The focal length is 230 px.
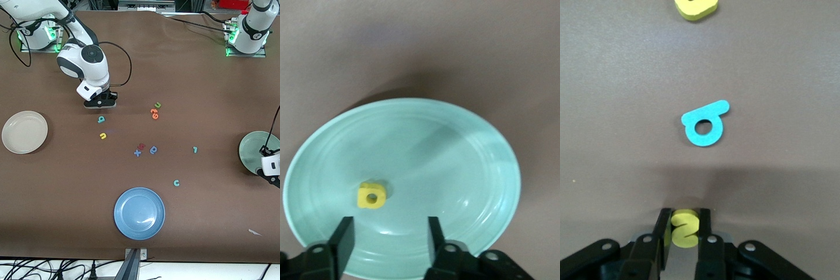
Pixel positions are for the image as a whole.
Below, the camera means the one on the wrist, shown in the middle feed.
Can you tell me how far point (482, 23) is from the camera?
6.31 inches

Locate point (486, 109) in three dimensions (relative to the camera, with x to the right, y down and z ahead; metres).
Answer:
(0.054, -0.025, 0.189)

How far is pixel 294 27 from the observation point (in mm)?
143

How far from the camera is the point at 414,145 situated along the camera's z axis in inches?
7.40

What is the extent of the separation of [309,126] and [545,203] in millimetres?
246

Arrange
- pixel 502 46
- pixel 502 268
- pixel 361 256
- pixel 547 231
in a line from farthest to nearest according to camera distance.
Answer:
pixel 547 231 > pixel 361 256 > pixel 502 46 > pixel 502 268

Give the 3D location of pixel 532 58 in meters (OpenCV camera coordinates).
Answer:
(0.085, -0.062, 0.176)

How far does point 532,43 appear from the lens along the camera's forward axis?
0.172 m

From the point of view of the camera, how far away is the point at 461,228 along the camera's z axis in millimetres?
234

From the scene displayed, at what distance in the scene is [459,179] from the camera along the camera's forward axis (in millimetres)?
210

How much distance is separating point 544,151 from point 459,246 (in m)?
0.144

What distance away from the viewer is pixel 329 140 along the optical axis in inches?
6.47

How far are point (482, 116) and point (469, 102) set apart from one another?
0.018 m

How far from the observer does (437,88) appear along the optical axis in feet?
0.576

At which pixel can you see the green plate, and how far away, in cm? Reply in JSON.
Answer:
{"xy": [478, 175], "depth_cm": 20.6}

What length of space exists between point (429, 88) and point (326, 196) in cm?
12.8

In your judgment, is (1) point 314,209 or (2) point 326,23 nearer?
(2) point 326,23

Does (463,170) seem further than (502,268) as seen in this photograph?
Yes
